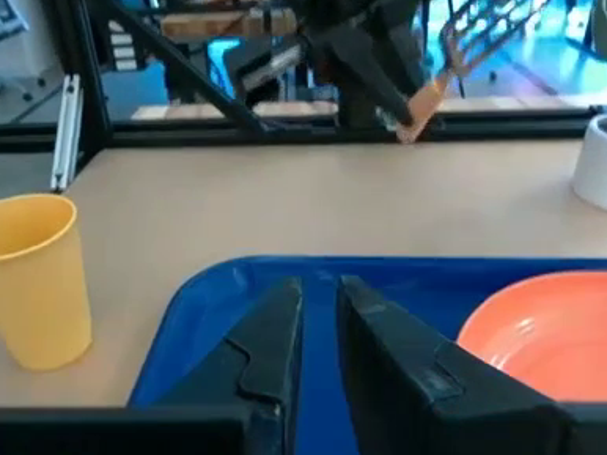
The left-right offset of the plate at column 603, row 336 with respect to the end effector is 0.208m right.
Measured sideways from the fingers, the position of the bright blue rectangular tray at column 437, row 287 is 0.113m right.
Aligning the TCP with the cup at column 22, row 268 requires a shift to the left.
In the pointing direction, the distance still to close between the jaws and the cup at column 22, row 268 is 0.177m.
